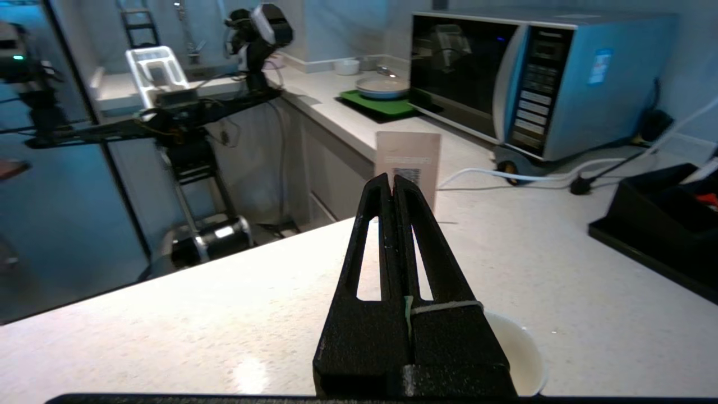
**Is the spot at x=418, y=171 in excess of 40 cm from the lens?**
yes

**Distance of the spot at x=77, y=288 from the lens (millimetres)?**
~1567 mm

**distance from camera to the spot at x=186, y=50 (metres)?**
~1.844 m

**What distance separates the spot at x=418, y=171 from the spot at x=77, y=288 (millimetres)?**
~1696 mm

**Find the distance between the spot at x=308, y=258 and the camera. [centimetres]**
~55.3 cm

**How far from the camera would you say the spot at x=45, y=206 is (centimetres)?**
~135.8 cm

